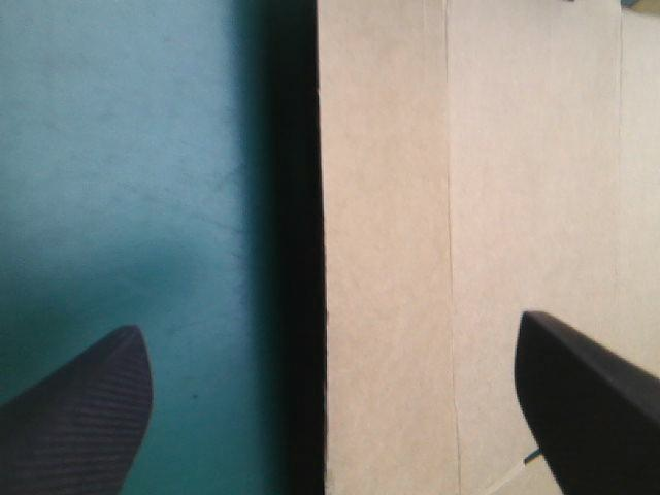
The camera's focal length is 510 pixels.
Question: depth from camera for the surface at [22, 222]
A: 5.2 centimeters B: 14.7 centimeters C: 8.8 centimeters
Answer: B: 14.7 centimeters

Question: Give me the range from the camera to the surface at [220, 111].
A: 10.2 centimeters B: 17.9 centimeters C: 31.5 centimeters
Answer: B: 17.9 centimeters

Question: Let me know the depth of the surface at [564, 113].
A: 60.4 centimeters B: 30.6 centimeters C: 119.2 centimeters
Answer: B: 30.6 centimeters

Question: Work out how far the surface at [523, 419] is from the surface at [22, 222].
A: 19.3 centimeters B: 28.2 centimeters C: 9.1 centimeters D: 13.2 centimeters
Answer: B: 28.2 centimeters

